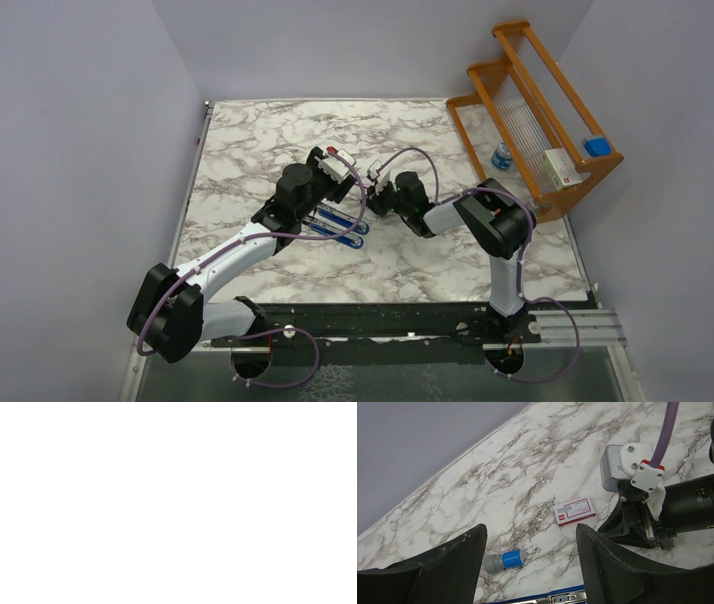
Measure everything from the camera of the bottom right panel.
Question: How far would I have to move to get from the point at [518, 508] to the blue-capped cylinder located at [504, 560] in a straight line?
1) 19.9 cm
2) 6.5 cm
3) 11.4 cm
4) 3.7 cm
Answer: 3

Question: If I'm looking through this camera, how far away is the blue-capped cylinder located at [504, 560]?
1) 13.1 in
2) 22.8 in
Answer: 1

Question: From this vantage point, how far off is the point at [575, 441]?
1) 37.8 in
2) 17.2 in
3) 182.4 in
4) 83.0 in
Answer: 2

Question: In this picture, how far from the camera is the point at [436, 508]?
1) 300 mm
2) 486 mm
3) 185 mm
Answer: 2

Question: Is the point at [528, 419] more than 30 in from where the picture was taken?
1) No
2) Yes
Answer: 1

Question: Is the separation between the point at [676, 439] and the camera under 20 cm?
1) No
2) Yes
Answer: 1

